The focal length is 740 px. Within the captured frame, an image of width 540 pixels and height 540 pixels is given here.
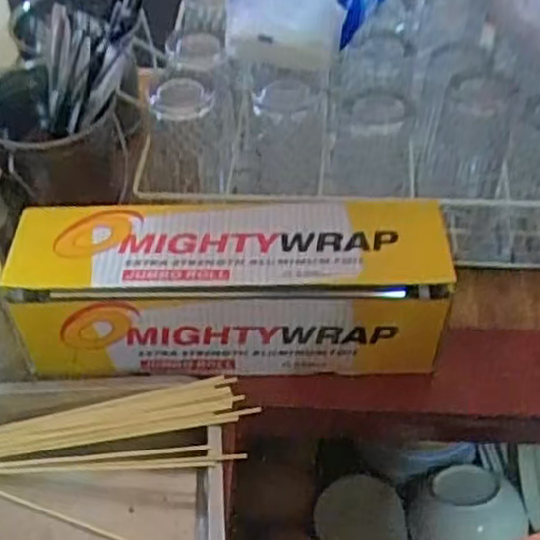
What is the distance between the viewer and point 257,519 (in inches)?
45.42

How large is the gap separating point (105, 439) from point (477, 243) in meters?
0.42

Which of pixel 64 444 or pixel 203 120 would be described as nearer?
pixel 64 444

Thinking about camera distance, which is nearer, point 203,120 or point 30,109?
point 203,120

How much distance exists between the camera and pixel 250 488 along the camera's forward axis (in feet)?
3.87

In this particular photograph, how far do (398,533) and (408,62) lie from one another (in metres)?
0.75

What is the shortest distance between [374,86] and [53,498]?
45.3 cm

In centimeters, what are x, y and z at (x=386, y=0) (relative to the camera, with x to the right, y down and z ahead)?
(10.1, -23.3, 72.0)

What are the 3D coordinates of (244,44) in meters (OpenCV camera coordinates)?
(-0.024, -0.191, 0.692)

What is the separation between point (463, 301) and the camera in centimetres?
71.1

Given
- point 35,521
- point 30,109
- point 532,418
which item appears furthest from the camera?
point 30,109

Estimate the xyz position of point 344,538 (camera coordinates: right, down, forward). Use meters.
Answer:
(0.122, 0.436, 1.149)

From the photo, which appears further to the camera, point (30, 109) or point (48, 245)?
point (30, 109)

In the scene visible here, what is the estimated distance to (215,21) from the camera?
2.489ft

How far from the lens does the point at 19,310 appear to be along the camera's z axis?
59.9 centimetres

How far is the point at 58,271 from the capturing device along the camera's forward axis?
0.59 metres

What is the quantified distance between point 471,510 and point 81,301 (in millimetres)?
744

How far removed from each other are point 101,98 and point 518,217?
43.2 centimetres

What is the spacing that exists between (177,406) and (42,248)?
16.9cm

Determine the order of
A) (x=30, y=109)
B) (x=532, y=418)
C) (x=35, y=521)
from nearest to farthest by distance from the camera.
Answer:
1. (x=35, y=521)
2. (x=532, y=418)
3. (x=30, y=109)

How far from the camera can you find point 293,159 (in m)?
0.68

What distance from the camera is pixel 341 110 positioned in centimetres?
67.6

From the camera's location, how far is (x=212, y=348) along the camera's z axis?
0.63 metres
